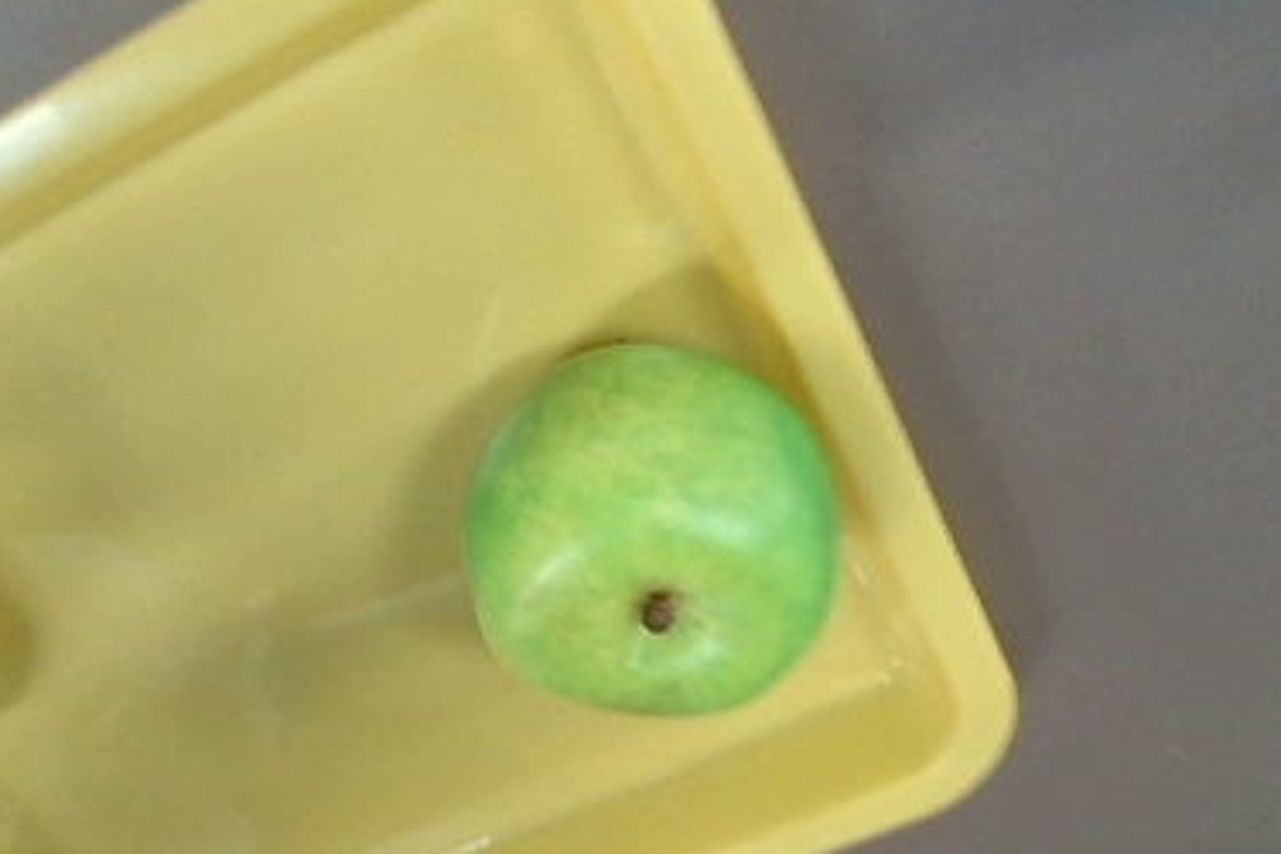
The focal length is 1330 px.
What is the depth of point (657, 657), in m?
0.277
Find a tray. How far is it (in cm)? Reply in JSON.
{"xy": [141, 391], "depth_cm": 31.7}
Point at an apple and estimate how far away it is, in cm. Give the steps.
Pixel: (650, 517)
Edge pixels: (466, 527), (835, 527)
Size in the image = 835 - 466 = 369 px
Actual size ≈ 7.6 cm
Distance = focal length × actual size / size in the image = 1330 × 7.6 / 369 = 27.4 cm
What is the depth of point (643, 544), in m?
0.260
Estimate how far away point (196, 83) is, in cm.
25.3
